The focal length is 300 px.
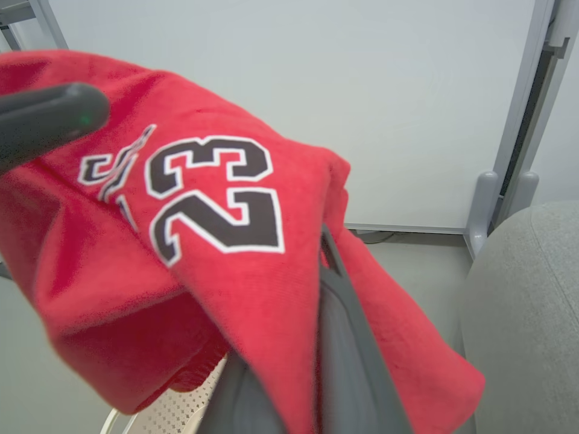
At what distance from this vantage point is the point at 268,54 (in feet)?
1.923

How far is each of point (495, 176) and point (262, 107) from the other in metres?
0.539

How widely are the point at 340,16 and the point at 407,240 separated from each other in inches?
23.04

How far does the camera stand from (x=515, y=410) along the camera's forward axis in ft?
0.853

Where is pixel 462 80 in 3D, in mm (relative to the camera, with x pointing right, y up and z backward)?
(326, 258, -521)

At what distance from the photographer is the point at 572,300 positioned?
0.247 m

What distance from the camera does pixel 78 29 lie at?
656 millimetres

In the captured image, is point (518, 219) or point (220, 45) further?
point (220, 45)

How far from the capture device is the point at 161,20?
601 millimetres

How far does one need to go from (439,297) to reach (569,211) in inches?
14.87

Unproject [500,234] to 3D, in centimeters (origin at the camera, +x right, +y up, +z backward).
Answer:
(29.6, -2.4, -38.9)

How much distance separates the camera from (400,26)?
0.498 m

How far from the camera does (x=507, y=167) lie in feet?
1.964

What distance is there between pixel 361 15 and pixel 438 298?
0.610m

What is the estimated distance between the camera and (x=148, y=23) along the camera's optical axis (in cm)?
61.1

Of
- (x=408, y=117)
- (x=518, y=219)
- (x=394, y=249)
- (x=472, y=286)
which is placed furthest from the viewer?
(x=394, y=249)

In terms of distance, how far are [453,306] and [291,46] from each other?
653mm

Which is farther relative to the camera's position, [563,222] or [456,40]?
[456,40]

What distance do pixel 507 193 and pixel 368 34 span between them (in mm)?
465

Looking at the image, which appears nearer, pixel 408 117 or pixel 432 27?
pixel 432 27

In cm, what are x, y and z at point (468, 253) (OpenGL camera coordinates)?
(47.7, -9.8, -74.8)

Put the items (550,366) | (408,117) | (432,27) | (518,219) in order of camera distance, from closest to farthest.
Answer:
(550,366)
(518,219)
(432,27)
(408,117)

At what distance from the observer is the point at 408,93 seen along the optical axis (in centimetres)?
56.1
